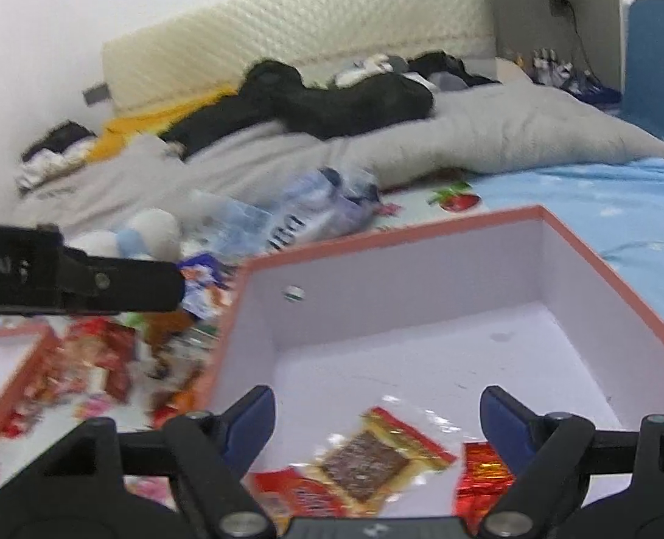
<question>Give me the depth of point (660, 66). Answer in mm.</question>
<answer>1197 millimeters</answer>
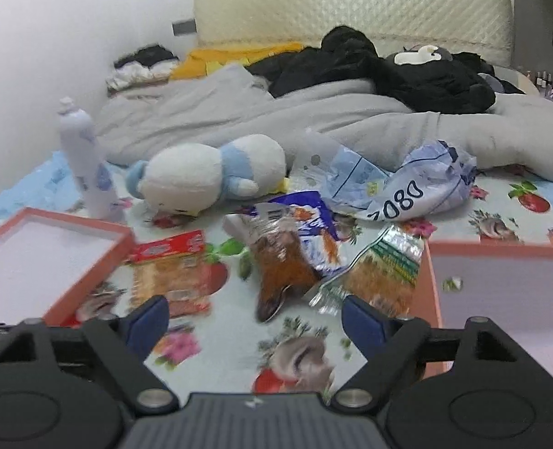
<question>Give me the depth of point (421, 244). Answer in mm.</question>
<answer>414 millimeters</answer>
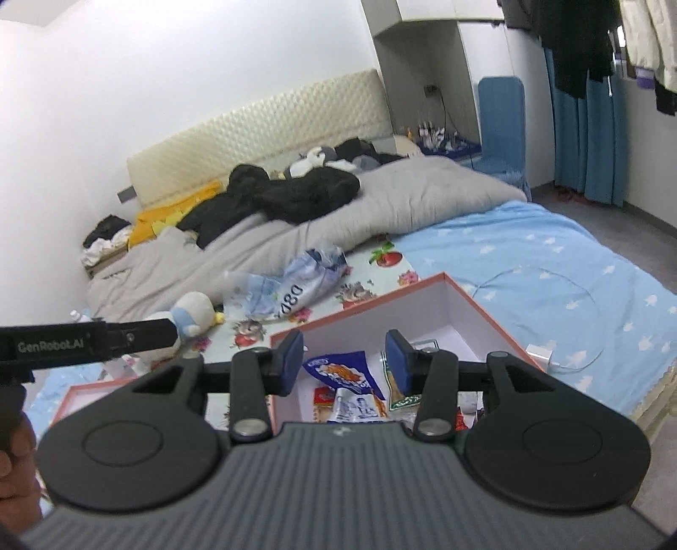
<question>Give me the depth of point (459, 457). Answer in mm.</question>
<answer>47 millimeters</answer>
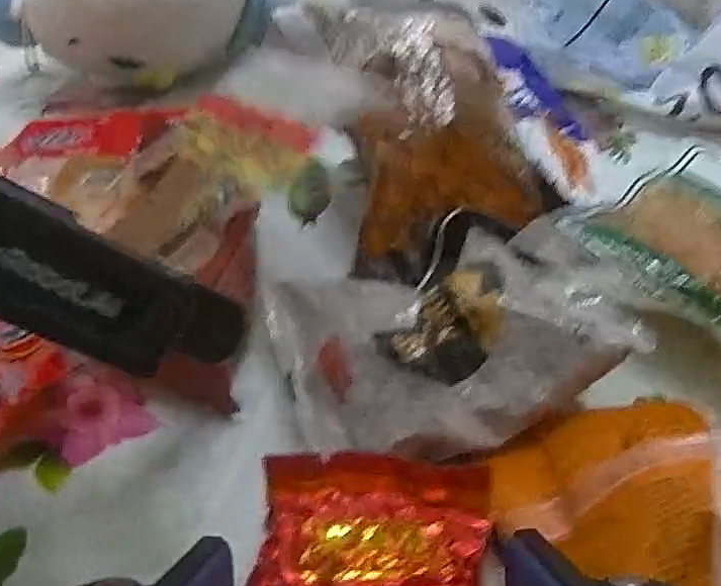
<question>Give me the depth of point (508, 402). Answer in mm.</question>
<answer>191 millimeters</answer>
